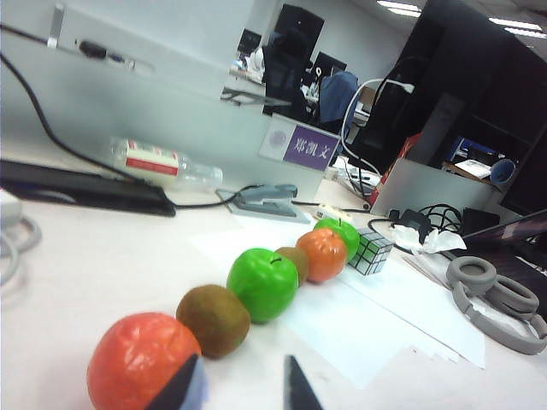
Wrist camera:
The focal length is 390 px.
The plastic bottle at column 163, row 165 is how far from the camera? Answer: 25.0 inches
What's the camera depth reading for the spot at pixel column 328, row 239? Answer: 22.1 inches
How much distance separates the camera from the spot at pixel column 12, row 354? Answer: 11.6 inches
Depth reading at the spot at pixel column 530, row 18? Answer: 194.8 inches
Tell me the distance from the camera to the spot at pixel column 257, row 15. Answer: 218.6 inches
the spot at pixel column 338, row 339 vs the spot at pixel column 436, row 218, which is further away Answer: The spot at pixel column 436, row 218
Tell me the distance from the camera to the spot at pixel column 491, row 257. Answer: 38.4 inches
